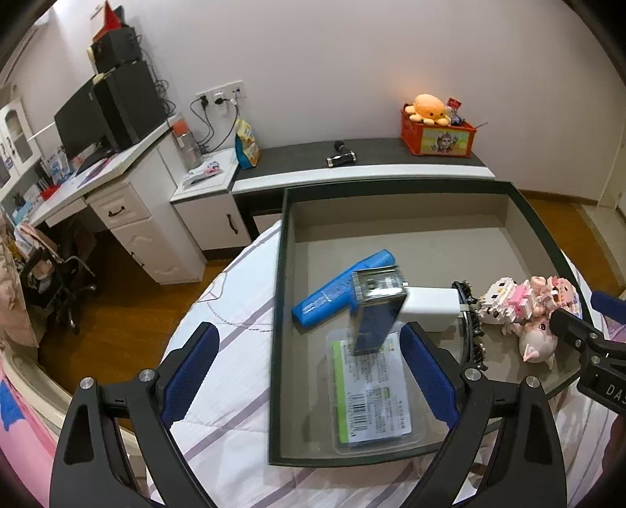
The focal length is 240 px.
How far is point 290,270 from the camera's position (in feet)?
0.689

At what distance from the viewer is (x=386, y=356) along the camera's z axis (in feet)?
0.466

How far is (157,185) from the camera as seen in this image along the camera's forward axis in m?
0.836

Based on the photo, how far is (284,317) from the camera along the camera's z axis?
0.171 meters

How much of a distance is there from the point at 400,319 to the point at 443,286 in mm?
76

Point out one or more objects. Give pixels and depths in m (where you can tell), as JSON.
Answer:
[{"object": "clear packet", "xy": [372, 390]}, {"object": "striped white cover", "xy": [234, 351], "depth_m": 0.192}, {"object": "white charger", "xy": [430, 308], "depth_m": 0.151}, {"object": "desk", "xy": [117, 187], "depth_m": 0.664}, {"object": "low cabinet", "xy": [352, 167], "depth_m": 0.904}, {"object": "blue tube", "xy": [340, 285], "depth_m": 0.202}]

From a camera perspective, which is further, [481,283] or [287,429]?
[481,283]

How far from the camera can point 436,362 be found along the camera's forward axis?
7.4cm

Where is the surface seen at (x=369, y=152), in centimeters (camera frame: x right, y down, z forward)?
(27.8, -46.9, 97.9)

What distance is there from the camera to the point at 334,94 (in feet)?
3.024

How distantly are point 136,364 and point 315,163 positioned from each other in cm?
128.5

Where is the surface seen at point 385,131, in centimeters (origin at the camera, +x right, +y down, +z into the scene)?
(39.5, -63.5, 105.4)

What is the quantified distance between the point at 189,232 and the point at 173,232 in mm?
121

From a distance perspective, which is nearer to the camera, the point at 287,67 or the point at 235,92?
the point at 287,67

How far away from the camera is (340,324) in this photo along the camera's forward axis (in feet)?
0.637

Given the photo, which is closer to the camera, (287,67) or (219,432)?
(219,432)

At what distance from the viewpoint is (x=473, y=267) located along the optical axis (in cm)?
20.8

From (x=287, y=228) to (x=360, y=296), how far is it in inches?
5.59
